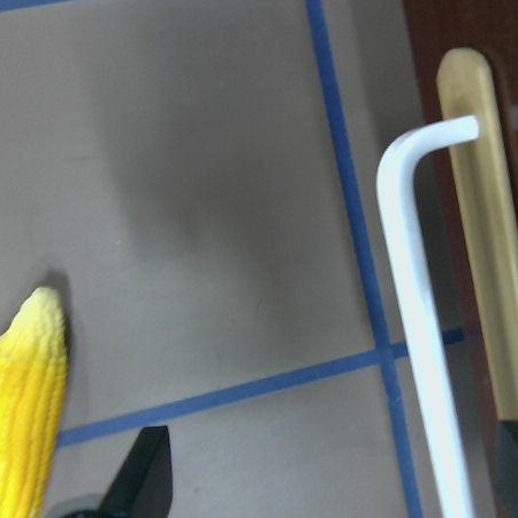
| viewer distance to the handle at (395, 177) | 16.9 cm |
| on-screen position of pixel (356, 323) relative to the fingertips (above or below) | Above |
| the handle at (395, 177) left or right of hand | Right |
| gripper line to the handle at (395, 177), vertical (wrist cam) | Up by 7.7 cm |
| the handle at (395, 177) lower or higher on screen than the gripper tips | Higher |
